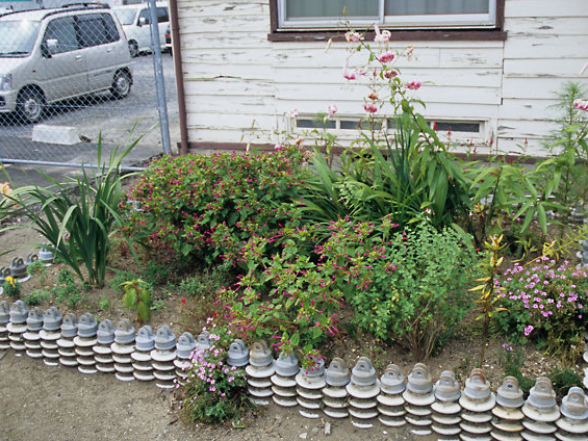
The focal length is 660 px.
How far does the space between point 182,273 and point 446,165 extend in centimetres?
191

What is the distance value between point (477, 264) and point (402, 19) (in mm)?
3263

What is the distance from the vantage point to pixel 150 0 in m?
6.97

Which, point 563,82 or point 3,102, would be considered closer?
point 563,82

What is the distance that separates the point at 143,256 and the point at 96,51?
815cm

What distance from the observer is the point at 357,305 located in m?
3.52

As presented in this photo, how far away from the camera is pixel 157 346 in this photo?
3619mm

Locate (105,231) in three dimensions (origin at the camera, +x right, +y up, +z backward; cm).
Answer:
(-120, -7, -424)

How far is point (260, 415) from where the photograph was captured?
336cm

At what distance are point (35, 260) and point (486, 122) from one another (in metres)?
4.07

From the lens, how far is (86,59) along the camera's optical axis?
11666 millimetres

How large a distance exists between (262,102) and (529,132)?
2601 millimetres

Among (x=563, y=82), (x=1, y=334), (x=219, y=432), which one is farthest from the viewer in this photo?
(x=563, y=82)

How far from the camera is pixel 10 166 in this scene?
27.8 feet

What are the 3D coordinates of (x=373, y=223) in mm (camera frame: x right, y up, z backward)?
(463, -15, -3887)

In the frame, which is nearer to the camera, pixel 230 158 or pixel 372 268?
pixel 372 268

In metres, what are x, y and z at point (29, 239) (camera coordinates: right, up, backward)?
(-2.39, -0.17, -6.01)

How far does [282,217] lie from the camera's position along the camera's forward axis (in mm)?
4138

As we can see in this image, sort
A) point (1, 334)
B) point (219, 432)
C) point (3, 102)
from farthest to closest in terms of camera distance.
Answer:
1. point (3, 102)
2. point (1, 334)
3. point (219, 432)

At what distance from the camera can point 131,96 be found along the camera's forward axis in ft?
41.5

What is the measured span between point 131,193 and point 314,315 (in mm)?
1767

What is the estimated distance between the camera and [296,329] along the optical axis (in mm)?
3502
